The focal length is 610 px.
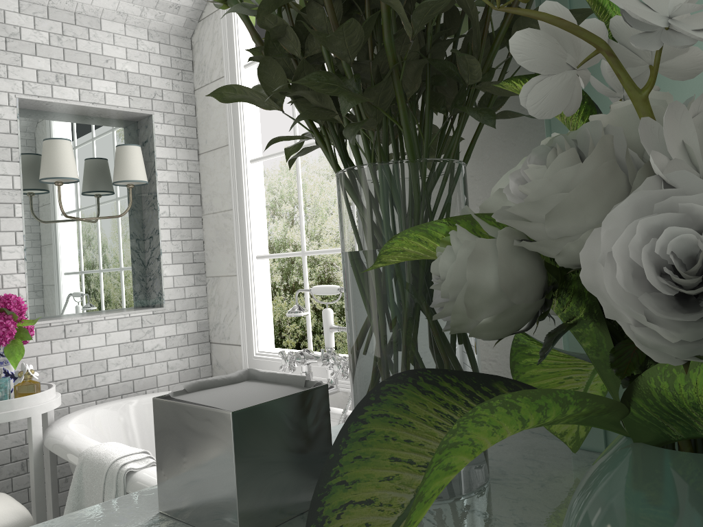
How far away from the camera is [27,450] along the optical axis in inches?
113

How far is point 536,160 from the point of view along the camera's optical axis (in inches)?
14.1

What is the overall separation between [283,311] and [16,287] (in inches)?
336

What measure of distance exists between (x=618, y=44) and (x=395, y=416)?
9.8 inches

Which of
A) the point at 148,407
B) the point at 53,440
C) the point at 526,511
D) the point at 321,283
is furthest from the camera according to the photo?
the point at 321,283

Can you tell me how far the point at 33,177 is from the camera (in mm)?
3141

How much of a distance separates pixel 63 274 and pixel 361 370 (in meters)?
3.05

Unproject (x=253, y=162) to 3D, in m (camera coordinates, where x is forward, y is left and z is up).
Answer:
(3.28, 0.53, 0.40)

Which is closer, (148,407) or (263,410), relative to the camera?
(263,410)

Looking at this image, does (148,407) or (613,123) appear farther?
(148,407)

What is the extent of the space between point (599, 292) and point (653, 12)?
137 mm

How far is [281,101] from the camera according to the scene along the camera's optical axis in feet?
2.00

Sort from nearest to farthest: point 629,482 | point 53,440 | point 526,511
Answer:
point 629,482
point 526,511
point 53,440

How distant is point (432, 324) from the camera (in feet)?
1.78

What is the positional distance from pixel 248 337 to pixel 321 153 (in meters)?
7.44

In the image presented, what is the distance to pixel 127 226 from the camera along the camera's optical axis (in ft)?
11.4

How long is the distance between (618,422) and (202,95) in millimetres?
3500

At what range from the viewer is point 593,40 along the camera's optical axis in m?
0.31

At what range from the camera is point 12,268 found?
2.87 metres

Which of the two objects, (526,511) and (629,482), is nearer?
(629,482)

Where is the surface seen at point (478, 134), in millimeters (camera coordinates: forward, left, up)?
(601, -126, 103)

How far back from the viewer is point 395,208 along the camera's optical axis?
54 centimetres

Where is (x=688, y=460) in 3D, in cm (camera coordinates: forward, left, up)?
(34, -19, -12)
